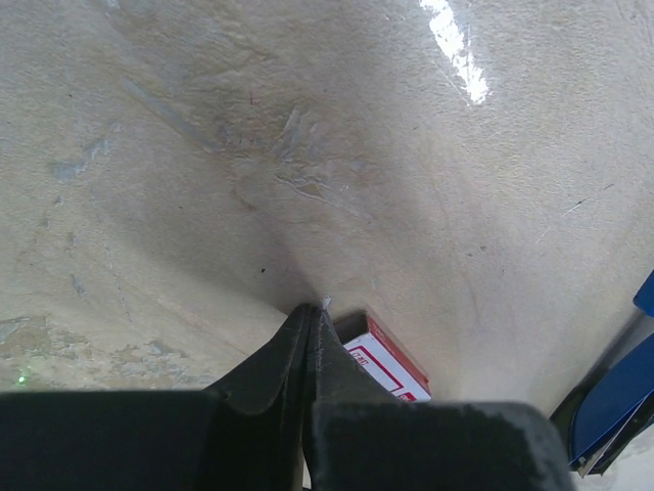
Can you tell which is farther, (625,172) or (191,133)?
(625,172)

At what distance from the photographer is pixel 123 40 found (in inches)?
3.21

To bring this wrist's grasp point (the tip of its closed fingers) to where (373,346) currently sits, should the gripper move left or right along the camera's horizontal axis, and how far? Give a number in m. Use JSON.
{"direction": "right", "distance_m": 0.023}

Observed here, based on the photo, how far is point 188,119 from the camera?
0.309 feet

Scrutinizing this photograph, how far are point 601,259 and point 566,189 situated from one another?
43 mm

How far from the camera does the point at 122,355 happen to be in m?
0.155

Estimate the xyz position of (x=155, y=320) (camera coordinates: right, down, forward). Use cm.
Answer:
(-6.4, 2.6, 14.3)

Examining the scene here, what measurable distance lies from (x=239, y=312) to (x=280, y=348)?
0.049m

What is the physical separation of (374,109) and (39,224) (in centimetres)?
9.7

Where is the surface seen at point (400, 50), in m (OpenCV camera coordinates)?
(0.015, -0.044, 0.089)

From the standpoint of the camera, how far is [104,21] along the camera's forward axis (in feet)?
0.259

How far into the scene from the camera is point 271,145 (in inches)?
3.99

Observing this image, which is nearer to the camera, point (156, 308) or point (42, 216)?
point (42, 216)

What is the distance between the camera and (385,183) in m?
0.113

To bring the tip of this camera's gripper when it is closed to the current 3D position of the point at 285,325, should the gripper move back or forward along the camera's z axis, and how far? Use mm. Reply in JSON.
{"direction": "back", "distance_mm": 29}

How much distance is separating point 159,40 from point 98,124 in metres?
0.026

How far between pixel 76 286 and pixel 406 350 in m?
0.129

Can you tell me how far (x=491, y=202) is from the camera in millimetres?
122

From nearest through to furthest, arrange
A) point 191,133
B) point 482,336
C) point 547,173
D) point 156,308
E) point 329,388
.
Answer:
point 329,388, point 191,133, point 547,173, point 156,308, point 482,336

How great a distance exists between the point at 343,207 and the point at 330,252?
0.018 meters

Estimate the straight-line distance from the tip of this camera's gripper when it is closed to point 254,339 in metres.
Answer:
0.027

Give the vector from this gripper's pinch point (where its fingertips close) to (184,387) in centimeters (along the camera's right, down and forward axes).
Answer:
(-5.8, 3.7, 2.8)

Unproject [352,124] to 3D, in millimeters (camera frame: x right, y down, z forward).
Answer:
(5, -31, 100)

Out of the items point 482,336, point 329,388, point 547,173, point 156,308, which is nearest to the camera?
point 329,388

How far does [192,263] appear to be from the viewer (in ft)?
0.413

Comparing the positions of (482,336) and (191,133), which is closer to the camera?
(191,133)

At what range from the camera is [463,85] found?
96 millimetres
